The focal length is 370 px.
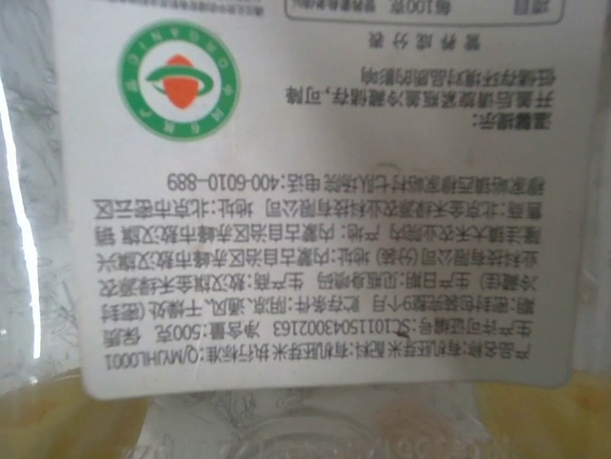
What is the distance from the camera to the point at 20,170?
99mm

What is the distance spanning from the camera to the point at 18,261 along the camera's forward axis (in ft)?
0.334

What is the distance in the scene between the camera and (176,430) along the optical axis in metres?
0.111

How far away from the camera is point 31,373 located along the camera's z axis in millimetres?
106

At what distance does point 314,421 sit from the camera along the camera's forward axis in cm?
11.8

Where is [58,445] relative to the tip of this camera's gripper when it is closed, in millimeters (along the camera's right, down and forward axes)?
(-40, -2, -36)

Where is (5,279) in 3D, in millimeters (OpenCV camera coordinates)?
(-84, 14, 102)

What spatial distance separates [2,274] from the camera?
0.101 m

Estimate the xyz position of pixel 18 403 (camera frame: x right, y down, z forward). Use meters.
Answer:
(-0.054, 0.032, 0.069)

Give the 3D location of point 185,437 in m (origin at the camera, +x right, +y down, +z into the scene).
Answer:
(-0.037, 0.063, 0.112)

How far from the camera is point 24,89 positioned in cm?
9.7

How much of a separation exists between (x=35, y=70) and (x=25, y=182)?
0.030 meters

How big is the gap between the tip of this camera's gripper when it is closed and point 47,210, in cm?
8.4

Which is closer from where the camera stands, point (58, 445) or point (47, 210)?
point (58, 445)

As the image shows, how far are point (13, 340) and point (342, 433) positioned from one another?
10.1 cm

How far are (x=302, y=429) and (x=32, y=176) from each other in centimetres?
10.8

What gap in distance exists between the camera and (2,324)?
0.103 meters

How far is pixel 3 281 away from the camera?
102mm

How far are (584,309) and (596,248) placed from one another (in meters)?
0.023

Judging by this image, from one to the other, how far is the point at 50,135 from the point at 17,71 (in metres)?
0.018
